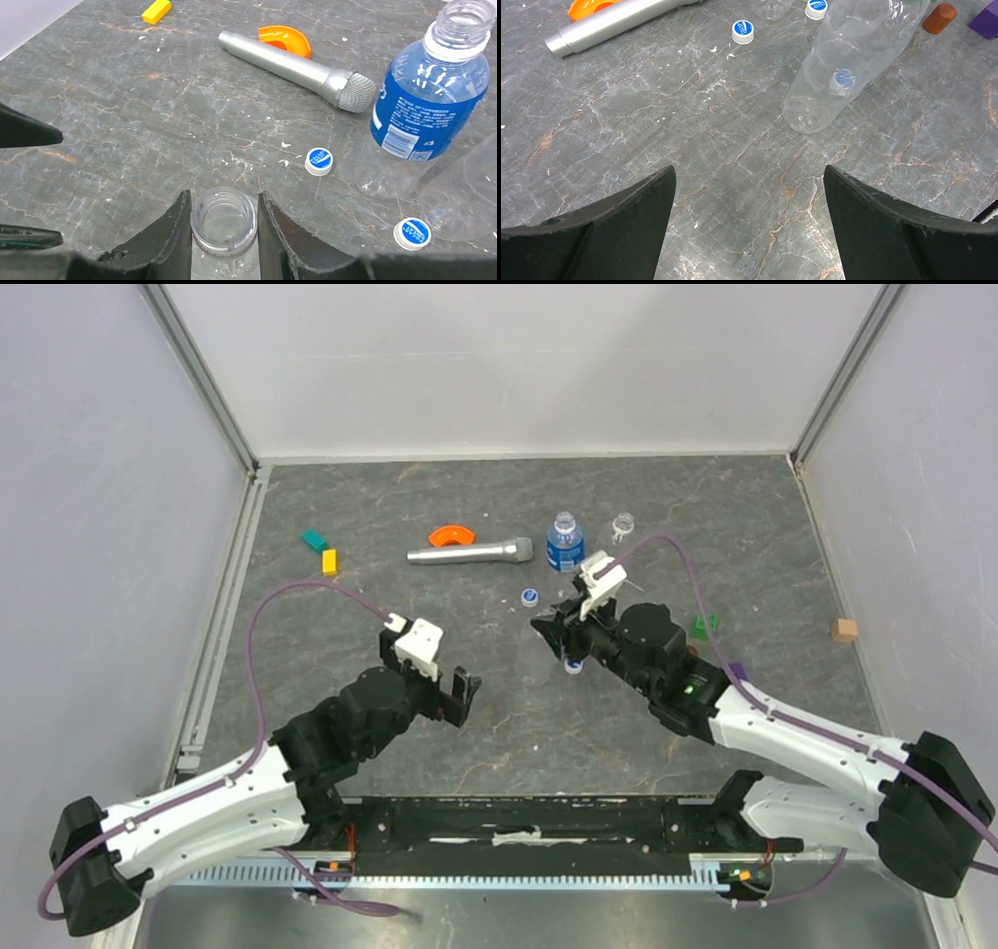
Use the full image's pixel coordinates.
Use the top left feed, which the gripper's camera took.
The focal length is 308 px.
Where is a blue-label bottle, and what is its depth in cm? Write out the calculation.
Position in the image: (428, 97)
Edge pixels: (387, 70), (464, 123)
Size in pixels = √((464 - 387)² + (123 - 70)²) = 93 px
True size ≈ 6.1 cm
Distance from the camera = focal length × true size / size in pixels = 308 × 6.1 / 93 = 20.2 cm
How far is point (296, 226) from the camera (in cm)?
9.9
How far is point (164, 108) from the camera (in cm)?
43.1
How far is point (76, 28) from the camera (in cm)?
54.6
